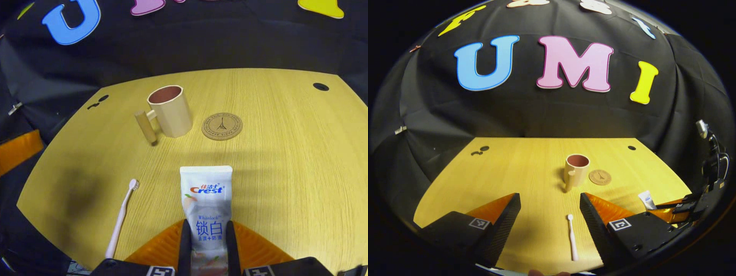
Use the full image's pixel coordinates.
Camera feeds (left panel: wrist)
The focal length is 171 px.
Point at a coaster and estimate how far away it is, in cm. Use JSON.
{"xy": [221, 126], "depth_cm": 39.0}
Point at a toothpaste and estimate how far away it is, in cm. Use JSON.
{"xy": [206, 208], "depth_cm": 13.2}
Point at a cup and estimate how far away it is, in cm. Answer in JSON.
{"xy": [170, 110], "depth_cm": 33.4}
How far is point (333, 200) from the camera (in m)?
0.223
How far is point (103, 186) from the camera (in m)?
0.329
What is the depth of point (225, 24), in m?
0.403
